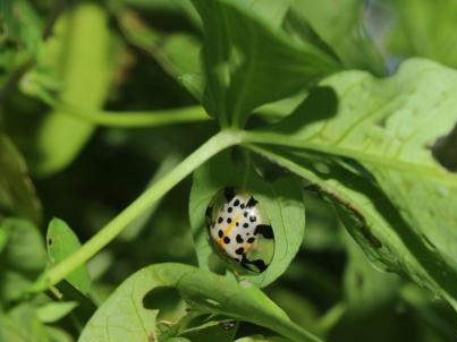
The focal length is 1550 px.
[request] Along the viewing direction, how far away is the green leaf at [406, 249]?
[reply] ~16.2 cm
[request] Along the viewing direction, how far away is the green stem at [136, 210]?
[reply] ~15.7 cm
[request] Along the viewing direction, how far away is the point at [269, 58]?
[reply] ~15.3 cm
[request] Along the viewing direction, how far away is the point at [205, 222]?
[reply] ~17.7 cm
